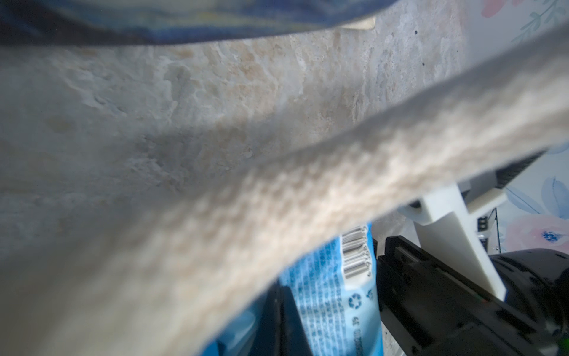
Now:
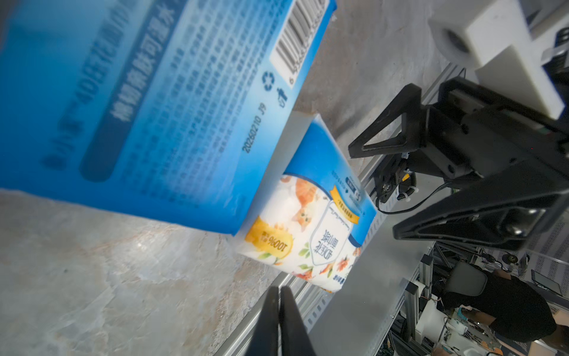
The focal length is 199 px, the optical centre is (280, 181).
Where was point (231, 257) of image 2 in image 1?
out of view
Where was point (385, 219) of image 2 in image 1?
out of view
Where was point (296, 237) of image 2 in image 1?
out of view
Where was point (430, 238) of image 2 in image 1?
moved
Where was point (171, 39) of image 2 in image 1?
out of view
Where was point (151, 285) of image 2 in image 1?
out of view
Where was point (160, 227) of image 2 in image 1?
out of view
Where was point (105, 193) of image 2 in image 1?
out of view
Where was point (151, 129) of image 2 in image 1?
out of view
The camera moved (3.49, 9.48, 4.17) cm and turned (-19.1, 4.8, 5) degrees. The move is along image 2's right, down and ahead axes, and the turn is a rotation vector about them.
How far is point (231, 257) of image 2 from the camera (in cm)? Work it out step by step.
Match in image 1: out of view, so can't triangulate
Depth by eye ≈ 18.1 cm
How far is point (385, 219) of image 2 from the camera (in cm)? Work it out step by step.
Match in image 1: out of view, so can't triangulate
Depth by eye ≈ 36.7 cm
